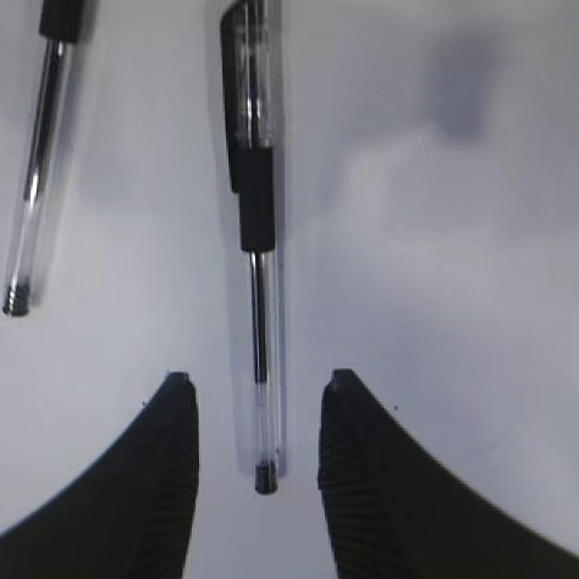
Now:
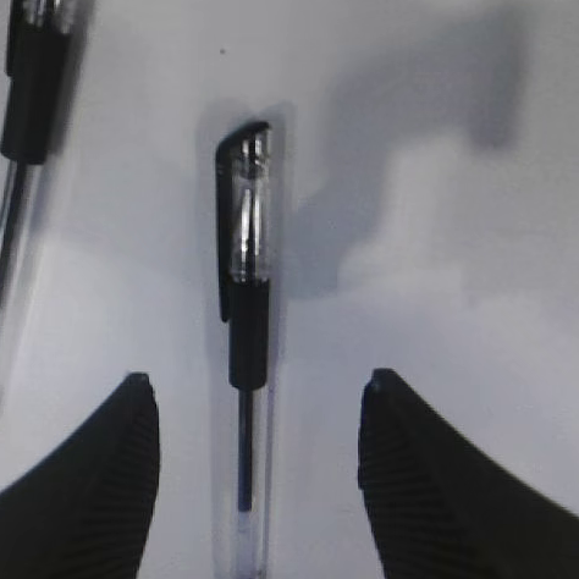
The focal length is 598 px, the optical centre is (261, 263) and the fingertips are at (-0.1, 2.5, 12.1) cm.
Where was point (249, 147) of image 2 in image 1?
[249, 10]
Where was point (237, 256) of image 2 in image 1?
[241, 116]
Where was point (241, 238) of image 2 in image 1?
[245, 102]
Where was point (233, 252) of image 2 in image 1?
[238, 112]
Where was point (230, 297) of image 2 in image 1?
[238, 166]
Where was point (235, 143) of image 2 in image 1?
[236, 7]
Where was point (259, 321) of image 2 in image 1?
[265, 184]
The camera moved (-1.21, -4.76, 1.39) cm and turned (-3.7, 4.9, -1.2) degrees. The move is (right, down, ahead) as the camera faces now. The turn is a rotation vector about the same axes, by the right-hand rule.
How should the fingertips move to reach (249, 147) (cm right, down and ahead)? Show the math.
In image 1: (249, 10)
Lens distortion: small
Without the rotation = (249, 10) rotated by (3.7, -4.9, 1.2) degrees = (202, -39)
Shift in y = -39 - 147 = -186 px
Pixels from centre = -39 - 263 = -302 px
Depth = (focal length × move down - pixels from centre × move ahead) / shift = (598 × (-4.76) - (-302) × 1.39) / (-186) = (-2846.48 - (-419.78)) / (-186) = -2426.7 / (-186) = 13.0 cm
Right of the camera = (x - centre x) × depth / focal length = (249 - 261) × 13.0 / 598 = -0.3 cm
Down from the camera = (y - centre y) × depth / focal length = (147 - 263) × 13.0 / 598 = -2.5 cm
Offset = (right, down, depth) - fingertips = (-0.3, -2.5, 13.0) - (-0.1, 2.5, 12.1) = (-0.2, -5.0, 0.9) cm
Would the fingertips close on that exact spot? no
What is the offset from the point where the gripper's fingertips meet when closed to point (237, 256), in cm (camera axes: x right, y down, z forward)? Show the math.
In image 1: (241, 116)
Lens distortion: small
Without the rotation = (241, 116) rotated by (3.7, -4.9, 1.2) degrees = (192, 72)
Shift in y = 72 - 256 = -184 px
Pixels from centre = 72 - 263 = -191 px
Depth = (focal length × move down - pixels from centre × move ahead) / shift = (598 × (-4.76) - (-191) × 1.39) / (-184) = (-2846.48 - (-265.49)) / (-184) = -2580.99 / (-184) = 14.0 cm
Right of the camera = (x - centre x) × depth / focal length = (237 - 261) × 14.0 / 598 = -0.6 cm
Down from the camera = (y - centre y) × depth / focal length = (256 - 263) × 14.0 / 598 = -0.2 cm
Offset = (right, down, depth) - fingertips = (-0.6, -0.2, 14.0) - (-0.1, 2.5, 12.1) = (-0.5, -2.7, 1.9) cm
Would the fingertips close on that exact spot? no
